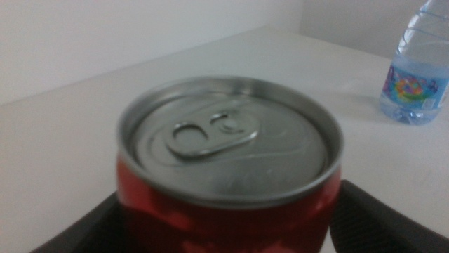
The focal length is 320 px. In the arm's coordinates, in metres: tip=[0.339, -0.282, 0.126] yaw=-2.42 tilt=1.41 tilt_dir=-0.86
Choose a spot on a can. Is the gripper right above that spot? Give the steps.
Can: at (228, 161)
Going straight down, the gripper lands at: (230, 249)
Offset right in the picture ≈ 0.004 m
Offset up in the picture ≈ 0.122 m
Picture right, in the arm's axes = (cos(yaw), sin(yaw)) = (cos(-2.42), sin(-2.42)) = (-0.751, -0.661)
Picture up, in the arm's axes = (-sin(yaw), cos(yaw)) = (0.661, -0.751)
Move = offset right × picture right + offset up × picture up = 0.004 × (-0.751, -0.661) + 0.122 × (0.661, -0.751) = (0.078, -0.094) m
Target = tip + move = (0.339, -0.282) + (0.078, -0.094) = (0.417, -0.376) m
Length of the move = √(0.078² + (-0.094)²) = 0.122 m
Lined up (within 0.02 m)? 0.122 ≥ 0.02, so no
